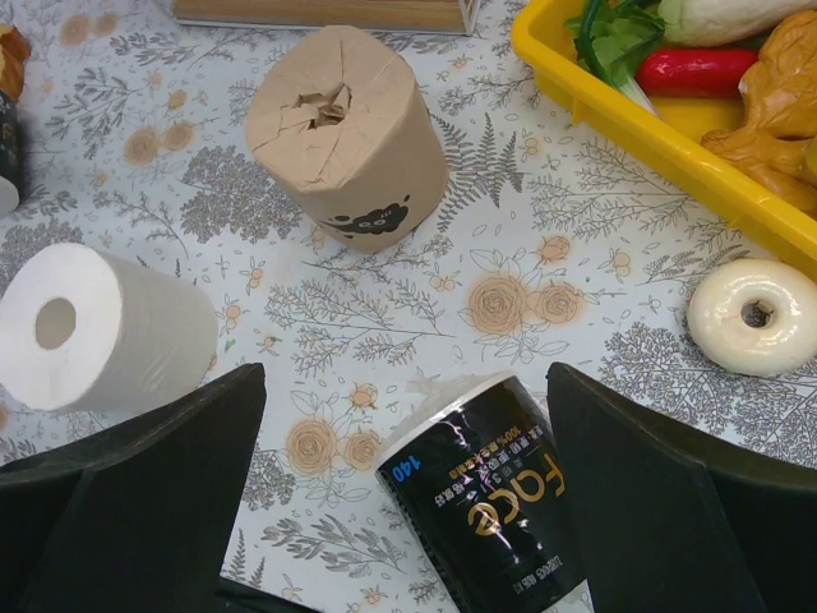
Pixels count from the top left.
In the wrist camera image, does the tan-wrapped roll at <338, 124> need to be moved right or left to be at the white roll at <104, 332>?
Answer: Left
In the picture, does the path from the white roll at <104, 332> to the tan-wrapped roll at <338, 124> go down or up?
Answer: Up
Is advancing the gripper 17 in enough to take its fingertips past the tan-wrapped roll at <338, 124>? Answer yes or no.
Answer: Yes
